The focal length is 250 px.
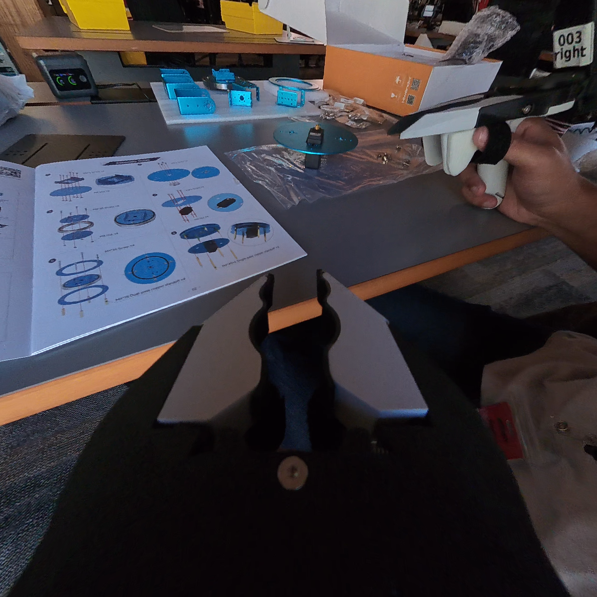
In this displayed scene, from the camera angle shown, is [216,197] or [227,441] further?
[216,197]

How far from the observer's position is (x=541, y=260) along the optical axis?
147.4 cm

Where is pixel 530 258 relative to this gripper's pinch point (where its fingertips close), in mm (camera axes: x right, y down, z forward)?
(1363, -221, 1320)

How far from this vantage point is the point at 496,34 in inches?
22.89

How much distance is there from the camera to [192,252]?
23.2 cm

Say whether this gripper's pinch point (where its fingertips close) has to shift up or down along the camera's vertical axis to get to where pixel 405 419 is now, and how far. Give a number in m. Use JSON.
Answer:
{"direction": "down", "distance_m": 0.045}

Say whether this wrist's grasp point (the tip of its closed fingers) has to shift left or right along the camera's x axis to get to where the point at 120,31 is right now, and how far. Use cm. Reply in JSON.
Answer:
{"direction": "left", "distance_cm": 75.3}

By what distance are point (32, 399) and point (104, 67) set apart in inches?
55.71

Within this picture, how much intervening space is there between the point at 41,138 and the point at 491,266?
178.0cm

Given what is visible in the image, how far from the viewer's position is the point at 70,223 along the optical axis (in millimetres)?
241

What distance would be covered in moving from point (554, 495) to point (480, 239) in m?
0.23

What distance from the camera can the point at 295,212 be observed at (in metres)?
0.29

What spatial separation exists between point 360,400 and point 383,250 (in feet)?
0.70

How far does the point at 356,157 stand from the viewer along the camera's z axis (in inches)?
15.63

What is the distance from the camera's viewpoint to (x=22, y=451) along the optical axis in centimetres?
74.4

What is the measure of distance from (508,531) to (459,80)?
2.608ft

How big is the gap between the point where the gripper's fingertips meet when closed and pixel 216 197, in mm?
202

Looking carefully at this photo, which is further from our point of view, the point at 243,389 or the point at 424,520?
the point at 243,389

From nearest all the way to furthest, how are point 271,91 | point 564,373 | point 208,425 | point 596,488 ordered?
1. point 208,425
2. point 596,488
3. point 564,373
4. point 271,91

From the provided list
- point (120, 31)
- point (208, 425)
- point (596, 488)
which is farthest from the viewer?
point (120, 31)

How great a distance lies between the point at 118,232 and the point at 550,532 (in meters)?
0.41

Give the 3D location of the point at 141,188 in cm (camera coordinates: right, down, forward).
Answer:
(-18.4, -12.8, 29.4)

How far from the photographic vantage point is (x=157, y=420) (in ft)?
0.21

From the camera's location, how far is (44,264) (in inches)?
8.12

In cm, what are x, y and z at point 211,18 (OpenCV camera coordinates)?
(-151.9, -491.0, 439.2)

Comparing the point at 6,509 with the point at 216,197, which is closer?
the point at 216,197

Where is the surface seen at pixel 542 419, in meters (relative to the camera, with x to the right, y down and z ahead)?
(0.199, 0.099, 0.204)
